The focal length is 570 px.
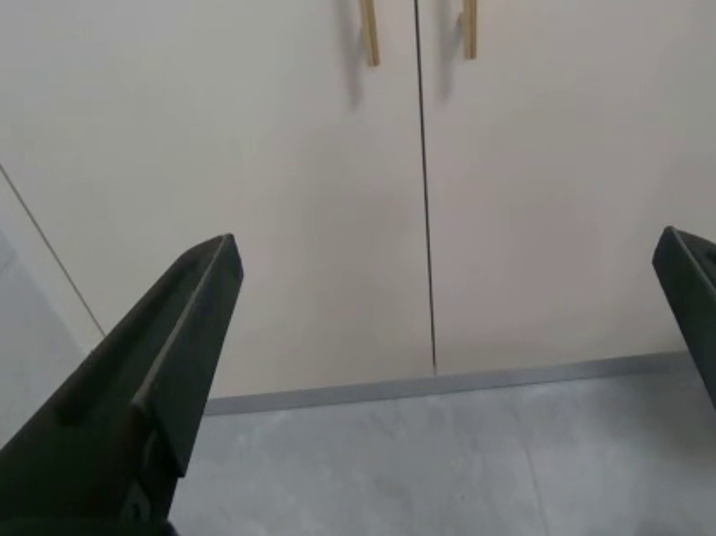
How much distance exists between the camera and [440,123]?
53.0 cm

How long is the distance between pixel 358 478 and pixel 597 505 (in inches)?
13.58

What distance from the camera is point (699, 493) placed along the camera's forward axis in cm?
73.1

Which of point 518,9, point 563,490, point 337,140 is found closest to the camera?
point 518,9

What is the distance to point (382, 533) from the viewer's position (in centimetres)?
76.7

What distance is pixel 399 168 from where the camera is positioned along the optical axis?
0.56 metres

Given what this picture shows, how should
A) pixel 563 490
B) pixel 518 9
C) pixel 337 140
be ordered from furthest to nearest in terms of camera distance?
pixel 563 490 → pixel 337 140 → pixel 518 9

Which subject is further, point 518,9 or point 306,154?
point 306,154

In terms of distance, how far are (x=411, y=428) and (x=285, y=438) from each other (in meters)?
0.20

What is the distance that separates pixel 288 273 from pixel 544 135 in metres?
0.32

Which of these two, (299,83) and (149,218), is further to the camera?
(149,218)

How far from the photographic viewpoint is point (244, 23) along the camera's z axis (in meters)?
0.47

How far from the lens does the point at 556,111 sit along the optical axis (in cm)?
52.0

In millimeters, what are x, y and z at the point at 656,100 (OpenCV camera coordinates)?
(286, -161, 512)

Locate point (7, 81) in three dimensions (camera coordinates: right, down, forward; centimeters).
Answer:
(-29.9, -16.0, 50.6)

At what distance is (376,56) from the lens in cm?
46.5

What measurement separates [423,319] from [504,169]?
236mm

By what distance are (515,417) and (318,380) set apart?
1.048ft

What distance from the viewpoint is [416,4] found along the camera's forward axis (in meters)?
0.46

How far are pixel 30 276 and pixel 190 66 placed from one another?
32.8cm

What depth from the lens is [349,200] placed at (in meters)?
0.59

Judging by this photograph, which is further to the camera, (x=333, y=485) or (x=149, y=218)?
(x=333, y=485)

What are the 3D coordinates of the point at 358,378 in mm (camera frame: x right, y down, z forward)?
(1, 156, 795)
